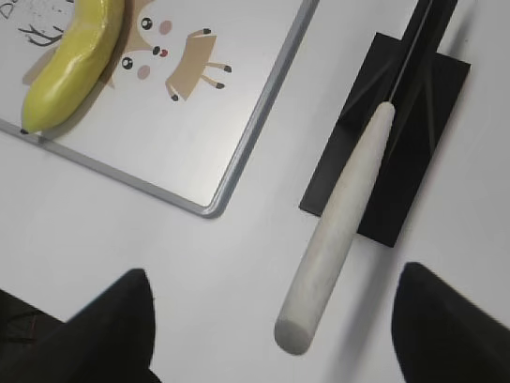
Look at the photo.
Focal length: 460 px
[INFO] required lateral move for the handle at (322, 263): right
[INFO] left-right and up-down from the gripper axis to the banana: 15.9 centimetres to the left and 1.4 centimetres up
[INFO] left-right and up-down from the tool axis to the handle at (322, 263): 2.3 centimetres to the right and 3.8 centimetres down
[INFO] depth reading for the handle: 21.2 centimetres
